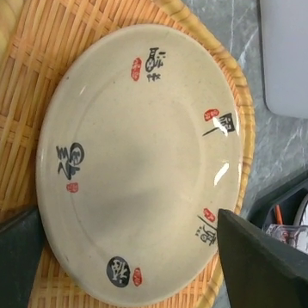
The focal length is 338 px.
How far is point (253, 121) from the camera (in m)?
0.252
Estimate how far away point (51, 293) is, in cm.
15.4
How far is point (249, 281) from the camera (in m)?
0.099
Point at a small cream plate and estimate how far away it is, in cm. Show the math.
Position in the image: (140, 160)
Edge pixels: (133, 306), (145, 24)
Span in the image = √((145 − 133)² + (306 − 24)²) = 282 px
True span ≈ 14.6 cm
Distance = focal length × true span / span in the image = 338 × 14.6 / 282 = 17.5 cm
